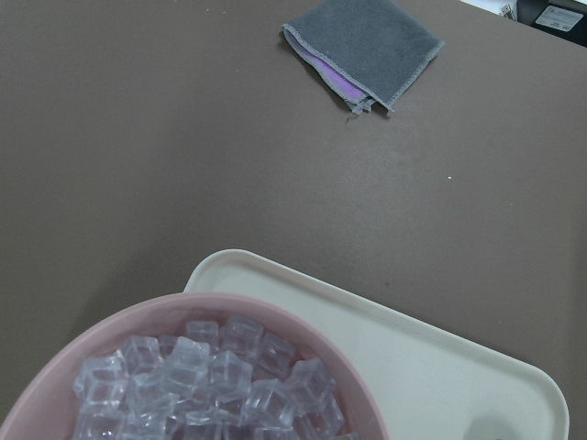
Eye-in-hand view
Query: Which of the surface at (461, 237) and the surface at (376, 28) is at the greater distance from the camera?
Result: surface at (376, 28)
Query: the surface at (260, 276) vs the surface at (216, 301), which is further away
Result: surface at (260, 276)
Query: what is distance of the surface at (316, 401) to the camera
Give it in centimeters. No need to be exact. Number only.
Result: 25
Query: Find the depth of the surface at (178, 411). Give it in centimeters. No need to be exact. Number only.
Result: 25
Query: Depth of the surface at (478, 238) from the viewer? Give it in centimeters. No need to be exact. Number only.
Result: 38
Query: Tell me how far it is between the surface at (178, 411) and the surface at (478, 238). Give it in centimeters. No need to be exact. Number only.
Result: 28
Query: Distance of the surface at (461, 237) relative to the surface at (316, 401)? Give it in centimeters. No need to be exact. Number only.
Result: 21
